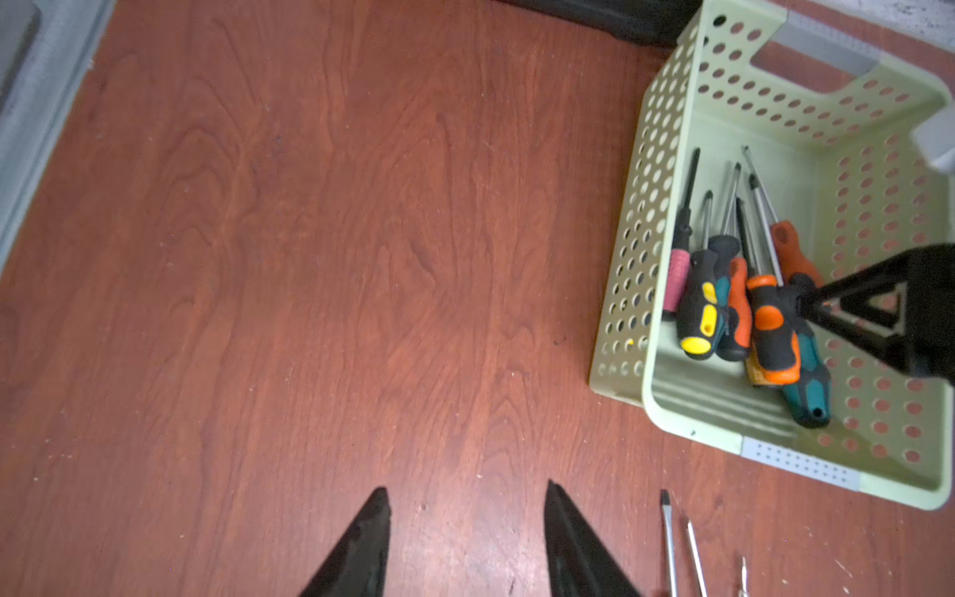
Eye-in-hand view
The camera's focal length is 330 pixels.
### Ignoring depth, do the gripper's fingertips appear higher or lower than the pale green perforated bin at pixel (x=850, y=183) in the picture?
lower

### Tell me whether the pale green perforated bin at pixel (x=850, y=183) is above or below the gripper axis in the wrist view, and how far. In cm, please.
up by 4.2

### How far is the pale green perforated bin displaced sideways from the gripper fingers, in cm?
right by 34.8

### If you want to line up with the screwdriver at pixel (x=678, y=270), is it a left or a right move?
right

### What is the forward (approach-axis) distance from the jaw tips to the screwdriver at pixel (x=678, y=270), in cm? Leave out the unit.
19.1

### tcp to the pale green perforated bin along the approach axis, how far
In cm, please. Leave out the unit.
25.7

